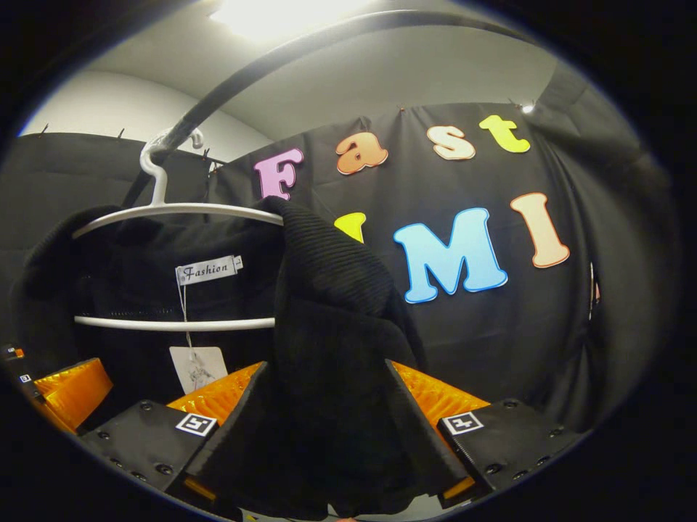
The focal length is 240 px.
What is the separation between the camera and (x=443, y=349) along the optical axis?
2.190 feet

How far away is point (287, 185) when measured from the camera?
1.01m

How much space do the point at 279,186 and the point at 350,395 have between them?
1.07 meters

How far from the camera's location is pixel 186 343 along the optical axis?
13.4cm

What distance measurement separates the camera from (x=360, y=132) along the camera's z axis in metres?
0.98

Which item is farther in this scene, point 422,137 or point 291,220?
point 422,137

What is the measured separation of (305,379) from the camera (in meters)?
0.13

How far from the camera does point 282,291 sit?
146 mm

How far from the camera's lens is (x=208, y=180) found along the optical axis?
1173mm

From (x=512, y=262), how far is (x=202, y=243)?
81.9cm

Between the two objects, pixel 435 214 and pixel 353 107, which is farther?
pixel 353 107

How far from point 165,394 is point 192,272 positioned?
0.13 metres

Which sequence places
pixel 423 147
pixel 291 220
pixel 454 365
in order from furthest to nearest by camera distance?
pixel 423 147 → pixel 454 365 → pixel 291 220

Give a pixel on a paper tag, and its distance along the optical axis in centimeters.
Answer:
[196,368], 13.3 centimeters

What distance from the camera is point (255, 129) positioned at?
2327 mm

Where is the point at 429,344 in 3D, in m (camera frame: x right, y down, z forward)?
(0.270, 0.304, 0.688)

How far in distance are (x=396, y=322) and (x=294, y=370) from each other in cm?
7.7

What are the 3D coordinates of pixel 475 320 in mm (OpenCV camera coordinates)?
(415, 214, 654)
